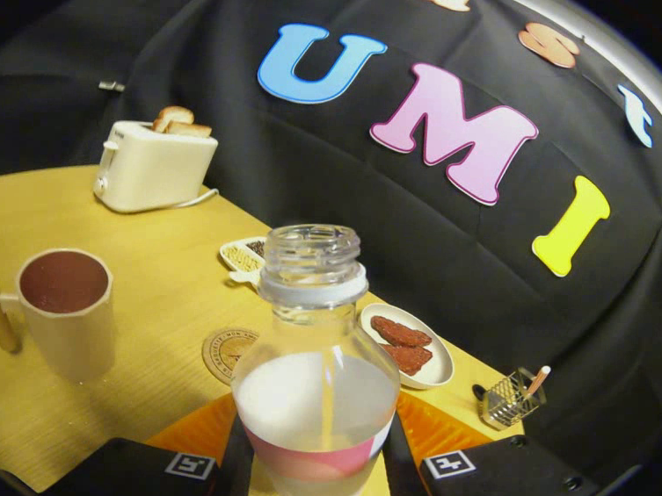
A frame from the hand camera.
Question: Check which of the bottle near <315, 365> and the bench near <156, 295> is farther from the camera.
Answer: the bench

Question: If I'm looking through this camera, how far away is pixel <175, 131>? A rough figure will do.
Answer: ~16 inches

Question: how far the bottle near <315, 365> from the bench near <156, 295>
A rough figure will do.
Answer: ~12 inches

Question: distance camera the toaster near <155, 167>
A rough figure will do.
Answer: ~16 inches

